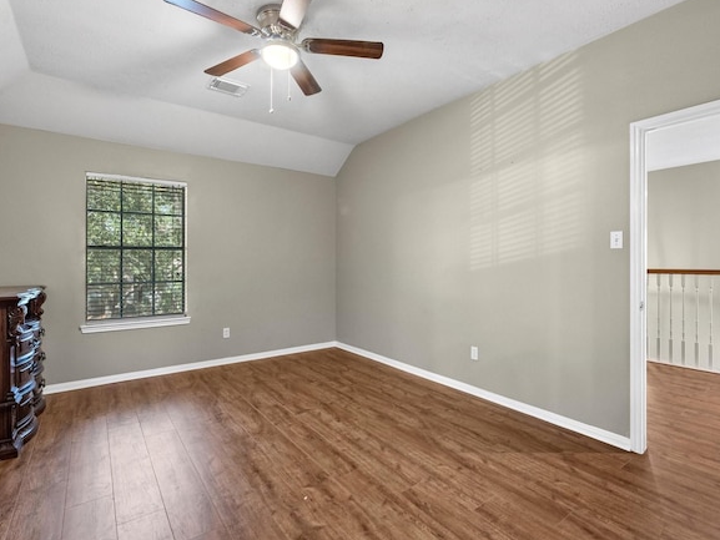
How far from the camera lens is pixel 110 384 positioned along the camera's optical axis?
148 inches

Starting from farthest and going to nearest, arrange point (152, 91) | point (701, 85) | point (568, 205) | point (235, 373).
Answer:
point (235, 373), point (152, 91), point (568, 205), point (701, 85)

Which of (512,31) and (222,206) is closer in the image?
(512,31)

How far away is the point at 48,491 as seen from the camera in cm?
204

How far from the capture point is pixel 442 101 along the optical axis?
3.46 m

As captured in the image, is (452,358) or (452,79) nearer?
(452,79)

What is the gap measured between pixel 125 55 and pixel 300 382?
310cm

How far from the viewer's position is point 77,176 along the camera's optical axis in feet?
12.0

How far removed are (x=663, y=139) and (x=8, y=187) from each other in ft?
20.8

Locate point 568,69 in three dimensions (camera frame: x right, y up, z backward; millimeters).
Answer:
(1523, 1467, -2594)

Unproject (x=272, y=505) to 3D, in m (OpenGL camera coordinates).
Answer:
(-0.43, -1.18, -1.87)

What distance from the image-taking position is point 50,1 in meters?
2.11

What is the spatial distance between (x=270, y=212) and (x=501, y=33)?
3.28 meters

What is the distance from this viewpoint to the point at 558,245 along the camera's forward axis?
2.71 meters

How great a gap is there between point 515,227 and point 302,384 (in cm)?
248

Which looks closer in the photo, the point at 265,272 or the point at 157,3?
the point at 157,3

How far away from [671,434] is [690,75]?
2.34 m

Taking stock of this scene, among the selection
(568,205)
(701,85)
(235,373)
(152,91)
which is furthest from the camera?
(235,373)

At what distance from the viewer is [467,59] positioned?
8.84 ft

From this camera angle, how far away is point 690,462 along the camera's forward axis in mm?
2161

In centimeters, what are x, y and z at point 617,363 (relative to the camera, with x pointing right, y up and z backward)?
(172, -62, -240)

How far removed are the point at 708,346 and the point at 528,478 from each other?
11.8 ft

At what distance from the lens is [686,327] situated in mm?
4226
